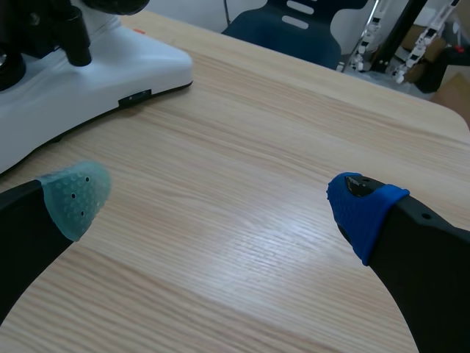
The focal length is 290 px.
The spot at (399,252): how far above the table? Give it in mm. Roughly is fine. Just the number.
190
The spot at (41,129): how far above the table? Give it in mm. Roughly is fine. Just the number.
33
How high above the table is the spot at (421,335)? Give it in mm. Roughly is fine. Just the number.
186
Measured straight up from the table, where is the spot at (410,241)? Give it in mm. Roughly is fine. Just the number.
197
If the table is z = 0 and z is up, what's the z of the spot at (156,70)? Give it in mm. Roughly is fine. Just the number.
42
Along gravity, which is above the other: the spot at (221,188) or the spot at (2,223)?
spot at (2,223)
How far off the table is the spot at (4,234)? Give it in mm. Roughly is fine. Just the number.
186
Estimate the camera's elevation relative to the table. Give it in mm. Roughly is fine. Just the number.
263
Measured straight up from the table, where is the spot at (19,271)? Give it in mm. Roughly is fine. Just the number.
176
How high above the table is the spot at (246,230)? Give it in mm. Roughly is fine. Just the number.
0
